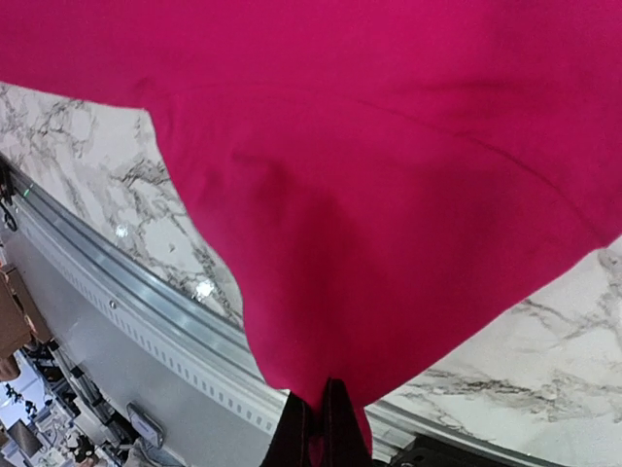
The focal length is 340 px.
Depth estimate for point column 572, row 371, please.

Close to 118 mm.

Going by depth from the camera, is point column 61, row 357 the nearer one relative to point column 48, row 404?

Yes

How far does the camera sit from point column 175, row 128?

162 mm, roughly.

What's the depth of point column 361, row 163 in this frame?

Somewhere near 129 mm.

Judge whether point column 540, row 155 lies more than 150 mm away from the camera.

No

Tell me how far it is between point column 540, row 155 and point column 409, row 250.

About 65 mm, straight-line.

